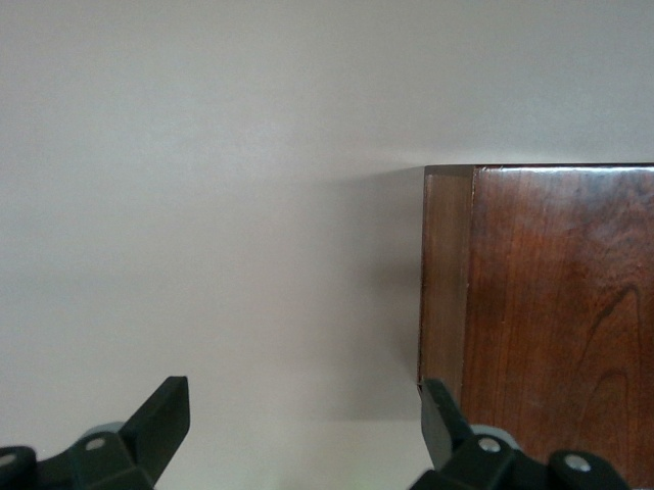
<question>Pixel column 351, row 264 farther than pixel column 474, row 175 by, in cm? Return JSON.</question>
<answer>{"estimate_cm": 23.2}</answer>
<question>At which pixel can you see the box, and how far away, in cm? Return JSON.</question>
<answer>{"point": [552, 296], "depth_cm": 38.0}</answer>
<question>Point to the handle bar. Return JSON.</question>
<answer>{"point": null}</answer>
